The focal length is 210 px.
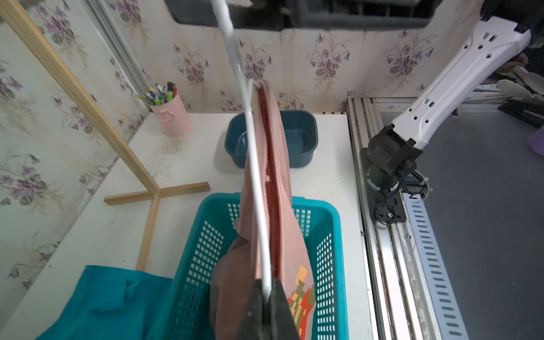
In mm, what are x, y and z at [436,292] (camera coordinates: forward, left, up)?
(388, -298, -208)

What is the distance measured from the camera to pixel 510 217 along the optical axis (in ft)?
1.484

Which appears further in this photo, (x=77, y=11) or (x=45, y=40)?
(x=77, y=11)

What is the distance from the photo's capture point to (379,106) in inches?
27.34

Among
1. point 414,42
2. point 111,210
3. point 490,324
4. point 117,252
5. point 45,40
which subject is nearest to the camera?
point 45,40

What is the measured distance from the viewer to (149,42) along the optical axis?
657mm

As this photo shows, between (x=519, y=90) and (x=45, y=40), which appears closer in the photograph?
(x=45, y=40)

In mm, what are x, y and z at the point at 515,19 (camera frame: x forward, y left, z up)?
(286, -323, 187)

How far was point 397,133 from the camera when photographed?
0.402 metres

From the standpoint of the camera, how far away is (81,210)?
0.580 m

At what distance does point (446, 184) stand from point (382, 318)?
1.090 ft

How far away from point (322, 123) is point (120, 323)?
25.65 inches

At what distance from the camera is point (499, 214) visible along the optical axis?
458 mm

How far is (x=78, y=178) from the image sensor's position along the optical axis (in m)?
0.577

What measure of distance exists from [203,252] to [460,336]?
45.1 centimetres

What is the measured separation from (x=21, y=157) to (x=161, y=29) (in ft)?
1.517

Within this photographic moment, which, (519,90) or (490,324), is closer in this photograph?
(490,324)

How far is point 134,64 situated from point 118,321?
27.56 inches

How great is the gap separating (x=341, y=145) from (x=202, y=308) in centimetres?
49.9

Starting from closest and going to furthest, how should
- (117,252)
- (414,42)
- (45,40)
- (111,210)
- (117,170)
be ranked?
(45,40), (117,252), (111,210), (414,42), (117,170)

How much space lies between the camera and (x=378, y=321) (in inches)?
14.91

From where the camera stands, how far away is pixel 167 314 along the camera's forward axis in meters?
0.307

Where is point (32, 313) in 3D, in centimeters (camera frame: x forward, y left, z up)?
(41.9, 48.3, -27.1)
